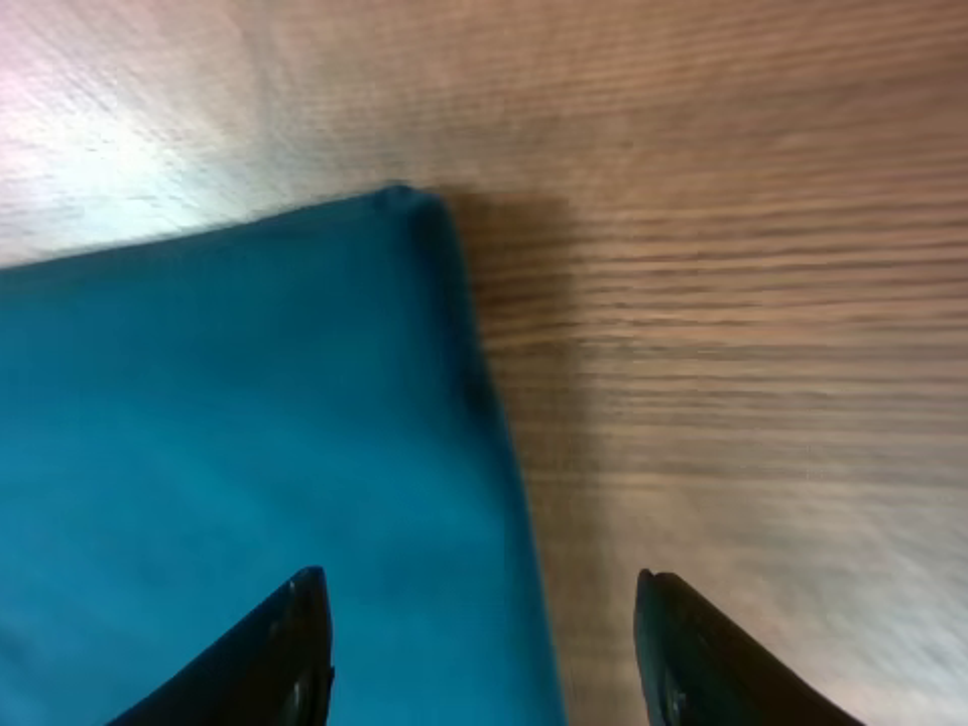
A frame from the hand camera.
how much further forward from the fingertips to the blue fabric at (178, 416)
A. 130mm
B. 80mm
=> B
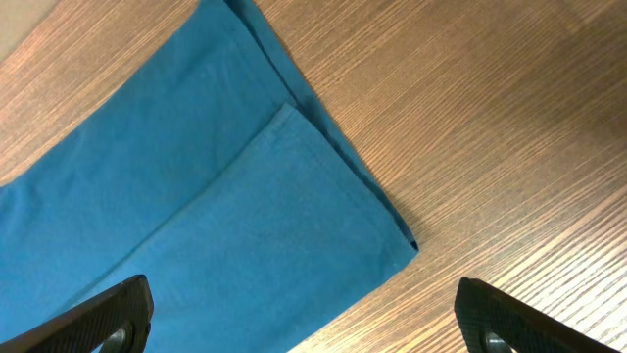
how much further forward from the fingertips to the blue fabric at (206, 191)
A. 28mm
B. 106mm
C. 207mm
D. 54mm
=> C
